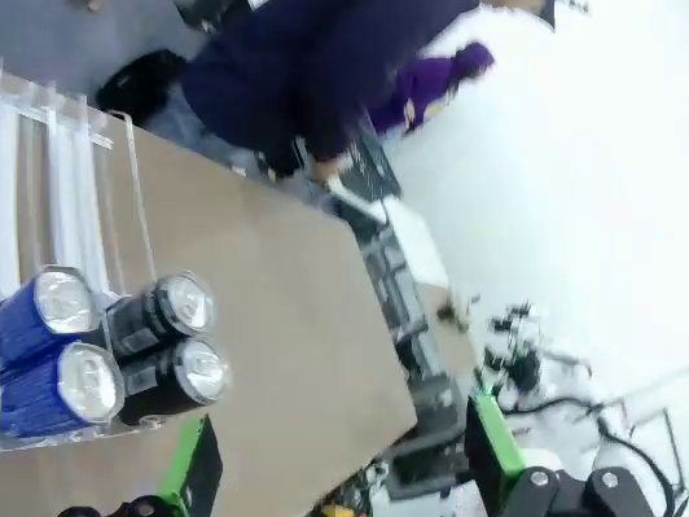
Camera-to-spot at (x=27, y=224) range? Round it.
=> 0.40 metres.
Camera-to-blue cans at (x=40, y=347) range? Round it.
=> 0.26 metres.
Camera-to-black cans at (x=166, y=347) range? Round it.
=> 0.37 metres.
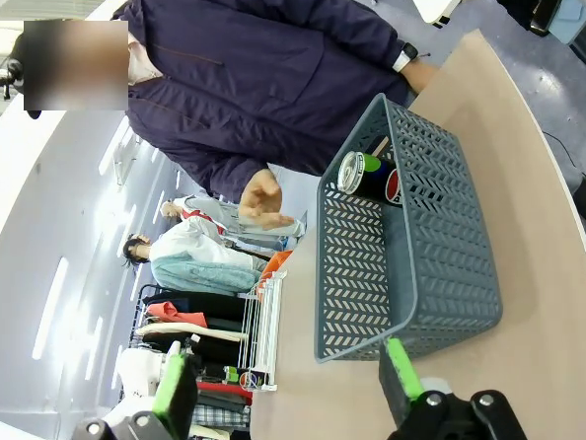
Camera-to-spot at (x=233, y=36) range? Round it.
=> 0.58 metres.
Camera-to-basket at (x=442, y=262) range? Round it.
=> 0.32 metres.
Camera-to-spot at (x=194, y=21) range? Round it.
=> 0.57 metres.
